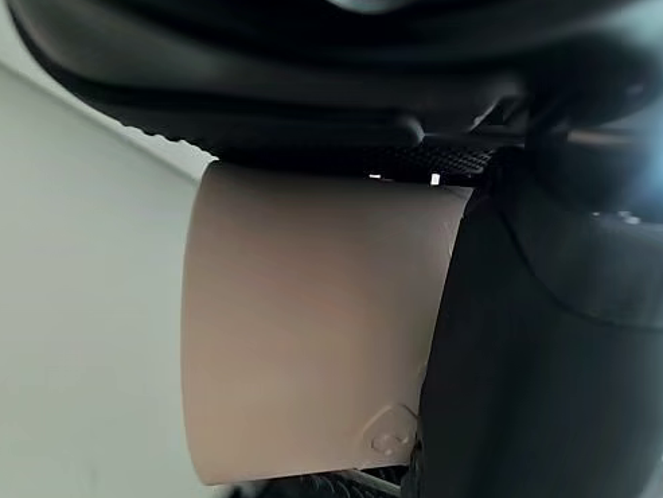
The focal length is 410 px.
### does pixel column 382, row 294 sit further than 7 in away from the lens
No.

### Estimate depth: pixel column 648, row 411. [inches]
Estimated at 2.1 in.

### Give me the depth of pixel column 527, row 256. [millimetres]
Somewhere near 56 mm.

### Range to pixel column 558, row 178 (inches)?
2.1 in from the camera.

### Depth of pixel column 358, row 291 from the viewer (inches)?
3.3 in.

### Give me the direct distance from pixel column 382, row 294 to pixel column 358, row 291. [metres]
Around 0.005 m.

